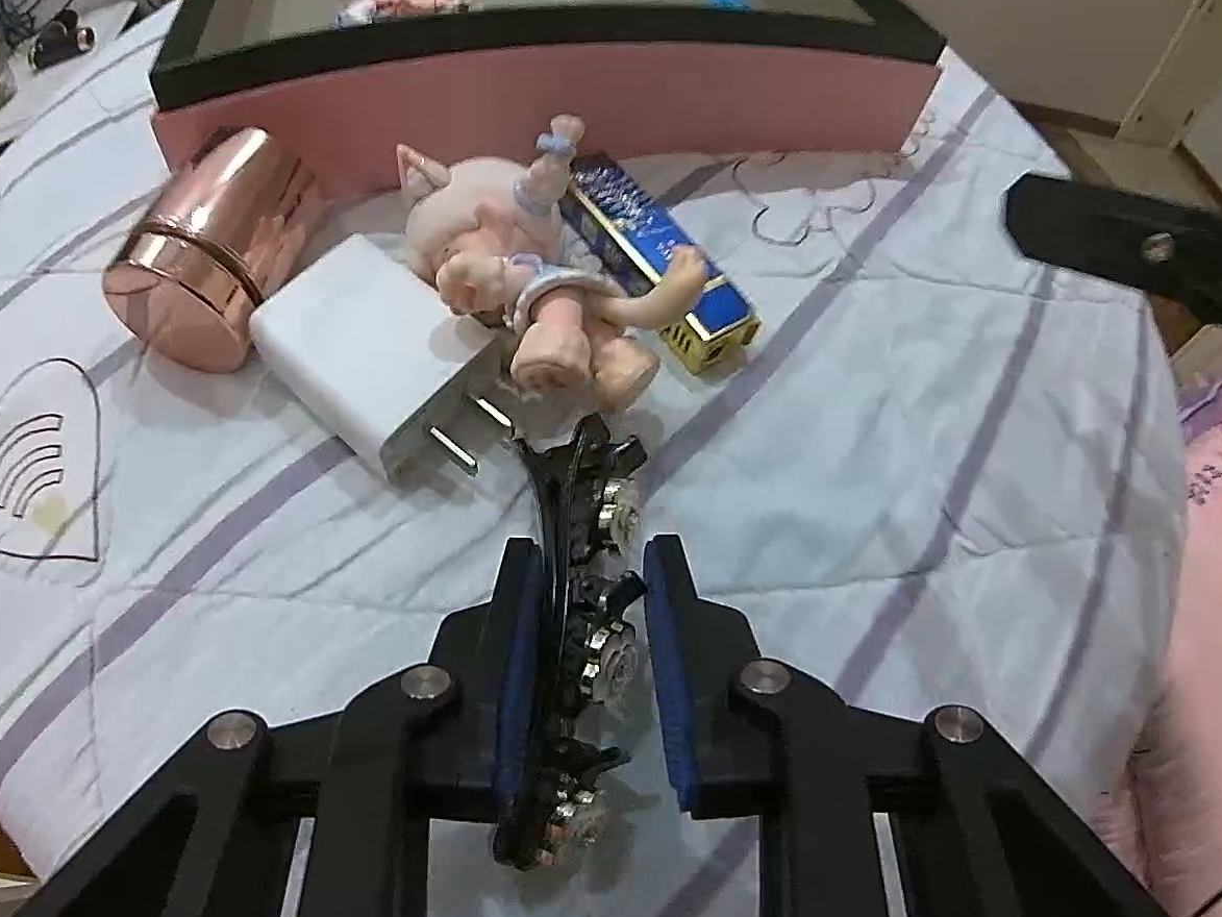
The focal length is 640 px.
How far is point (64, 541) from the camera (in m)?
0.120
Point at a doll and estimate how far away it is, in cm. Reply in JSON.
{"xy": [482, 230], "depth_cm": 14.4}
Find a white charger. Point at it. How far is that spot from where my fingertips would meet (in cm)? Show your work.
Where the fingertips would meet: pixel (584, 559), depth: about 13.1 cm
White charger: pixel (367, 343), depth: about 13.9 cm
Forward = object depth - fingertip depth = 13.9 - 13.1 = 0.8 cm
Right of the fingertips: about -4.9 cm
Down from the fingertips: about -4.6 cm
Total distance = sqrt(forward^2 + right^2 + down^2) = sqrt(0.8^2 + (-4.9)^2 + (-4.6)^2) = 6.8 cm
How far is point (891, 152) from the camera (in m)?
0.246
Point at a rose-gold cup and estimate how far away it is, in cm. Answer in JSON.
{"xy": [222, 234], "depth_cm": 13.4}
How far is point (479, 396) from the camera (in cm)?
15.2
